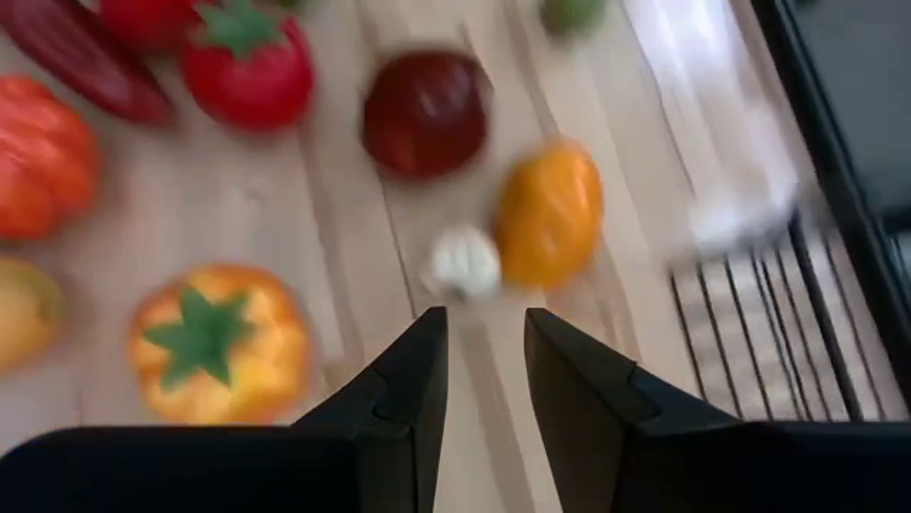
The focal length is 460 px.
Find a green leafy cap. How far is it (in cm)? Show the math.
Pixel: (209, 328)
Edges: (194, 287), (202, 370)
Size in pixels = √((202 - 194)² + (370 - 287)²) = 83 px
True size ≈ 3.6 cm
Depth = focal length × true size / size in pixels = 460 × 3.6 / 83 = 20.0 cm
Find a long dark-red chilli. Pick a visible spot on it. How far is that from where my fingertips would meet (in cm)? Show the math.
Where the fingertips would meet: at (498, 332), depth ≈ 10.9 cm
Long dark-red chilli: at (54, 30), depth ≈ 23.2 cm
Forward = object depth - fingertip depth = 23.2 - 10.9 = 12.3 cm
Right of the fingertips ≈ -21.3 cm
Down from the fingertips ≈ -13.1 cm
Distance = √(forward² + right² + down²) = √(12.3² + (-21.3)² + (-13.1)²) = 27.9 cm
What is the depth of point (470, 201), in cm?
30.5
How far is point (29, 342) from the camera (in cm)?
20.3
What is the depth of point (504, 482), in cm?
27.3
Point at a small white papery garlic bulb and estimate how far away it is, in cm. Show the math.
Pixel: (463, 265)
Edges: (429, 262), (498, 262)
Size in pixels = 498 - 429 = 69 px
True size ≈ 3.9 cm
Depth = focal length × true size / size in pixels = 460 × 3.9 / 69 = 26.0 cm
